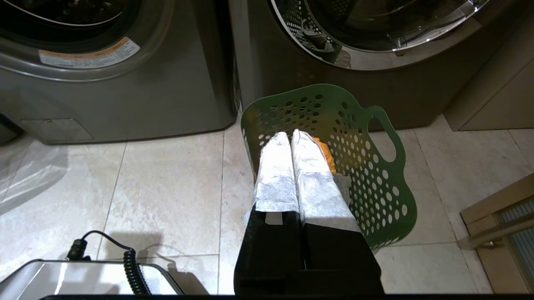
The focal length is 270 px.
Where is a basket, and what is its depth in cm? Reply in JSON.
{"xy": [366, 166], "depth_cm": 61.5}
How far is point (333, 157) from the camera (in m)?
0.766
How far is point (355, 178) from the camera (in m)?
0.686
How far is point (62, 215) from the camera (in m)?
0.783
